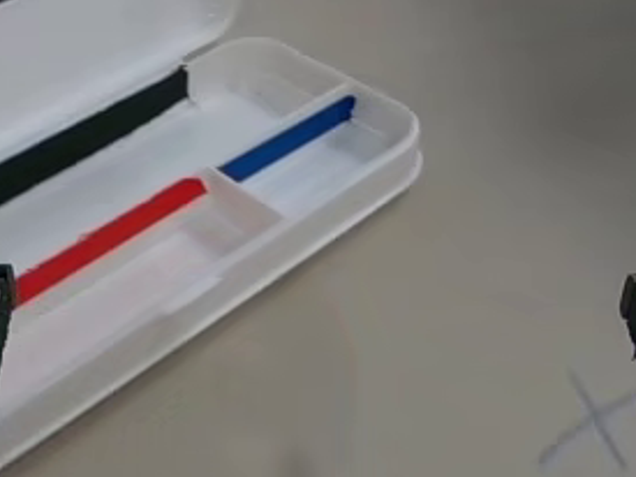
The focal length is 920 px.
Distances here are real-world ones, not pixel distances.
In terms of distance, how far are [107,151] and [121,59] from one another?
0.104ft

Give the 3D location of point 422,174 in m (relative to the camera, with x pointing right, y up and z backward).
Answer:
(0.029, 0.018, -0.267)

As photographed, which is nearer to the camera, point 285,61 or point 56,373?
point 56,373

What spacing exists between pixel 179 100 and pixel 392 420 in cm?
13.7

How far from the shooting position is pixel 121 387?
21.8cm

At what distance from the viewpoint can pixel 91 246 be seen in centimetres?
24.7

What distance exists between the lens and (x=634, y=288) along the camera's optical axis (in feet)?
0.347

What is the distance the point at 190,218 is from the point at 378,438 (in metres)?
0.087

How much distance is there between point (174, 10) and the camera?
0.295m

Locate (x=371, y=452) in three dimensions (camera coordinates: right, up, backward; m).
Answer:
(0.011, -0.047, -0.202)

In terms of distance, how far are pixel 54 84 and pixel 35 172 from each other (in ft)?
0.094

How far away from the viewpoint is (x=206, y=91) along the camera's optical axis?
11.63 inches

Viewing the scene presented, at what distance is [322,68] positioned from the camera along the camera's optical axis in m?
0.285

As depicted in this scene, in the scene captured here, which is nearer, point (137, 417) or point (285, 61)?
point (137, 417)

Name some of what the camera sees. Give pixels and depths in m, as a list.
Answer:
- case [389,160]: 0.250 m
- faint pencilled cross [590,422]: 0.204 m

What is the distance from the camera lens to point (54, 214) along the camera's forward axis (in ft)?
0.847

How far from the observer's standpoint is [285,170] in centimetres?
27.0
